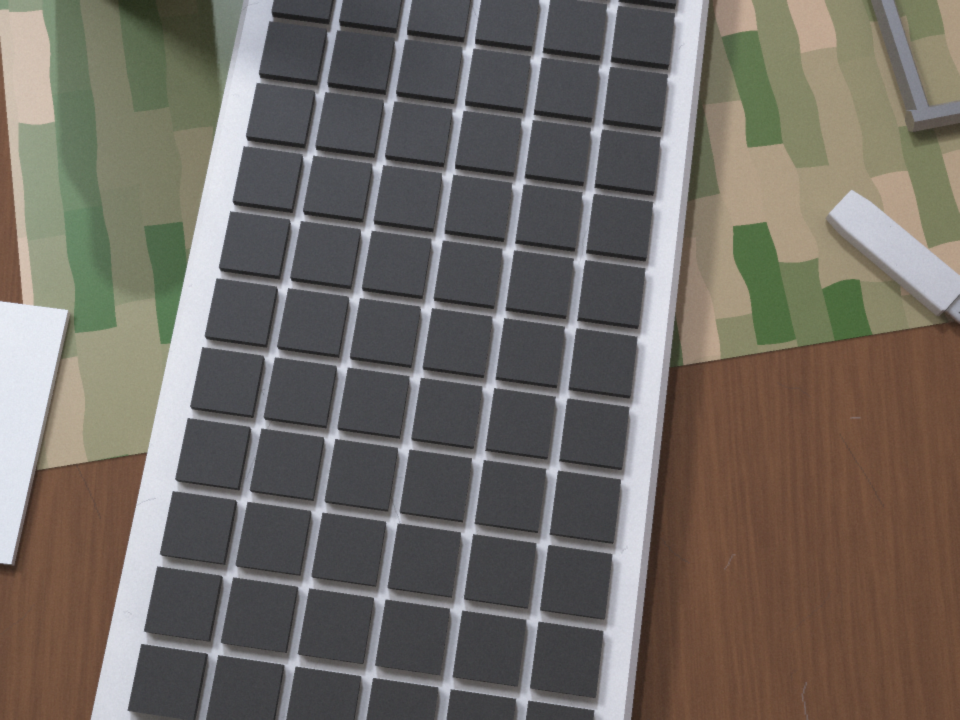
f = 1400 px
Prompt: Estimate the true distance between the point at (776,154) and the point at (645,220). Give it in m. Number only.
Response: 0.051

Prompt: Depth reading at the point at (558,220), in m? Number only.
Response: 0.371

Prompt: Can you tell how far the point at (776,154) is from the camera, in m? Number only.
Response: 0.396

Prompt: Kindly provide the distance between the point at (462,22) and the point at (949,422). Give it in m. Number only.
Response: 0.172

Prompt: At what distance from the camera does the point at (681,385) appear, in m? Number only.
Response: 0.377

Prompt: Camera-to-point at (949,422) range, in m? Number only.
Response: 0.375

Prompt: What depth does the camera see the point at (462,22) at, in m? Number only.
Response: 0.387

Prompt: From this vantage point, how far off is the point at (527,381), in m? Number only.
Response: 0.359

